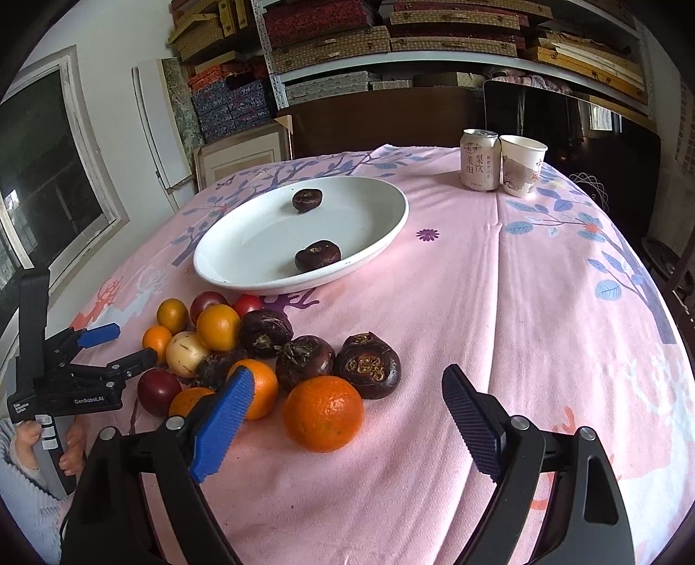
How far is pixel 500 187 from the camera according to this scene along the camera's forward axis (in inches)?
13.65

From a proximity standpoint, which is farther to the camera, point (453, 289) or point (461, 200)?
point (461, 200)

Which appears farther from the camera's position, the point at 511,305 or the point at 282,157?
the point at 282,157

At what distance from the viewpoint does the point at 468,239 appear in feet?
0.865

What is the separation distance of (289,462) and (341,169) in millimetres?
494

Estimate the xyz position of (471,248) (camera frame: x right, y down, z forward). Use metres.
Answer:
(0.126, -0.049, 0.251)

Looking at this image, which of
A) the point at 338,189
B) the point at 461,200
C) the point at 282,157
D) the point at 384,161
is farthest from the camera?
the point at 282,157

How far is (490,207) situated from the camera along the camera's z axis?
0.308 meters

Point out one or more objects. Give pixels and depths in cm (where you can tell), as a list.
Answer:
- paper cup (524, 165): 27.9 cm
- water chestnut (367, 365)
- white oval plate (243, 283)
- drink can (480, 161): 31.5 cm

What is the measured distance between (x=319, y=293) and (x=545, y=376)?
0.655 feet

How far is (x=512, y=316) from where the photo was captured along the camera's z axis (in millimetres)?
182

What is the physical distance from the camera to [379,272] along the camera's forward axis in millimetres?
251

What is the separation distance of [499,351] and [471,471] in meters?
0.086

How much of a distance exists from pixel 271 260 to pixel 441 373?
0.690ft

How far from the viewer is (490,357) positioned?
163mm

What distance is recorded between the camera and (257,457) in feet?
0.472

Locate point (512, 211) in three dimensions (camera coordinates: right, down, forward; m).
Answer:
(0.211, -0.109, 0.288)

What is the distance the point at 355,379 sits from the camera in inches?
6.24
